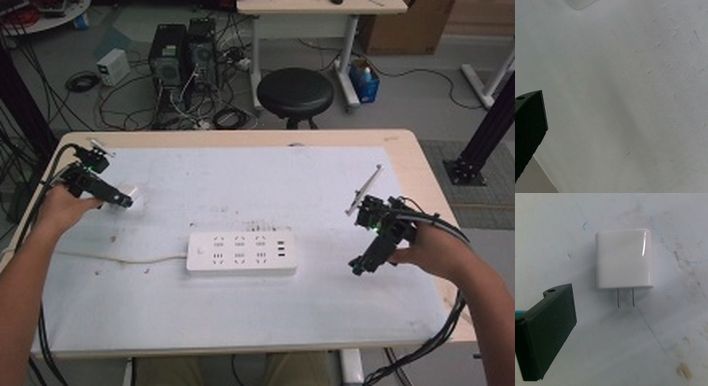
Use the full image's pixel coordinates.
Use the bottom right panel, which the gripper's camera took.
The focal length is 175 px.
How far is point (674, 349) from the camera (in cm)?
15.7
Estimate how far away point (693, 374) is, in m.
0.154
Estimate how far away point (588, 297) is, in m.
0.165
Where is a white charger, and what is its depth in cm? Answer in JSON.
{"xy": [624, 260], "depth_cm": 14.1}
